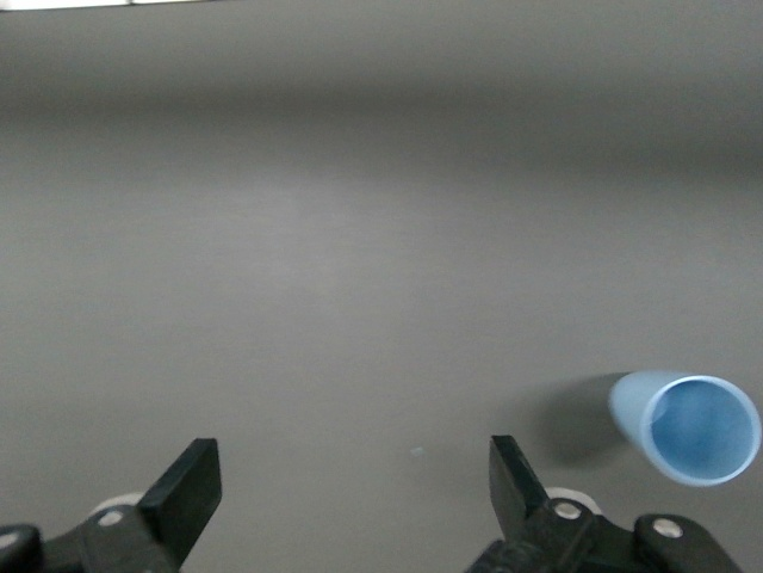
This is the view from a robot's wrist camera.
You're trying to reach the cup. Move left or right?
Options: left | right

right

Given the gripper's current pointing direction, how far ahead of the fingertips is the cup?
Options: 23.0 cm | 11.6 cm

23.0 cm

